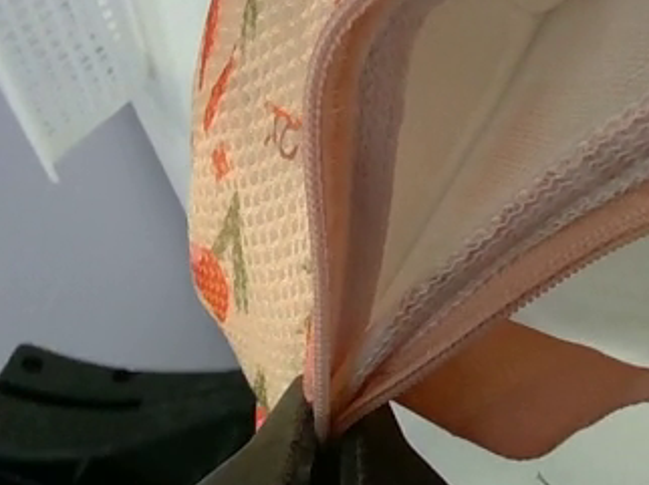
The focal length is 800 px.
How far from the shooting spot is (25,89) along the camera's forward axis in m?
0.551

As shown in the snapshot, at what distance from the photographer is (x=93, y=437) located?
0.273 meters

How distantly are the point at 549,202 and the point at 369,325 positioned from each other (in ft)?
0.099

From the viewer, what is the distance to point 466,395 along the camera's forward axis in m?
0.159

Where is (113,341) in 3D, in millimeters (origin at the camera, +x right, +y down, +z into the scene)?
(-222, 105, 851)

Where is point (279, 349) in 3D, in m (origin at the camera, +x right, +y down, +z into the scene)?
(-0.008, 0.019, 0.142)

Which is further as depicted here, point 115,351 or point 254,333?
point 115,351

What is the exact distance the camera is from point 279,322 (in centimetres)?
14.1

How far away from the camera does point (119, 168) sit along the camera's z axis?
0.845 metres

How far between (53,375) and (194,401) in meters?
0.056

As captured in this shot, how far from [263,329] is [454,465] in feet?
0.934

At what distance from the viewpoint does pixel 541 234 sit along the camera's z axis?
101 mm

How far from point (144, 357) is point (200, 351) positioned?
61 millimetres

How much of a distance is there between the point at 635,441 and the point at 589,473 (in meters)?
0.043

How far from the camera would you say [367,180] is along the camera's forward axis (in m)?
0.108

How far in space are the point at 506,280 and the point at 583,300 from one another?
0.133 m

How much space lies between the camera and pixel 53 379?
292 millimetres

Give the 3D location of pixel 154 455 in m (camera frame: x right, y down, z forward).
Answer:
(-0.059, 0.074, 0.274)

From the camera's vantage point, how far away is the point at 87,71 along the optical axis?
23.14 inches
